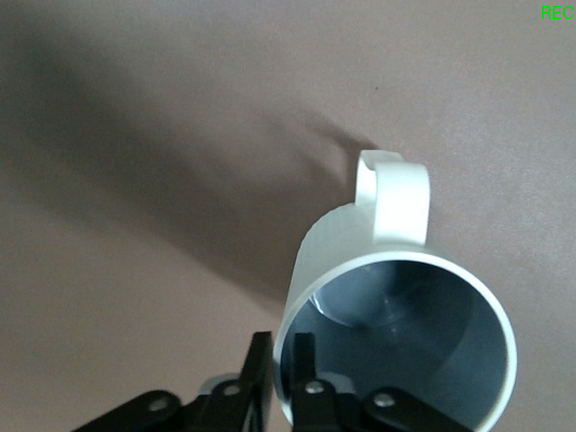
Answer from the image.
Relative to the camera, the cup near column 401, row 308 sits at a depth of 8.0 inches.
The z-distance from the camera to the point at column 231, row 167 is 8.5 inches.
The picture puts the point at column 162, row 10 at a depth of 7.9 inches.
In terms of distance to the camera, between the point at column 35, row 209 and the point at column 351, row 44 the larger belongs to the point at column 35, row 209.
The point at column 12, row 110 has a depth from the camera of 8.6 inches.
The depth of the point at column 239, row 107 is 8.2 inches.
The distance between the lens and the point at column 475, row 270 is 8.7 inches.
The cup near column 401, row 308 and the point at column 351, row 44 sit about 5.2 inches from each other.
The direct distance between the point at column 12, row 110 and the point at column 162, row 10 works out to 3.7 inches.
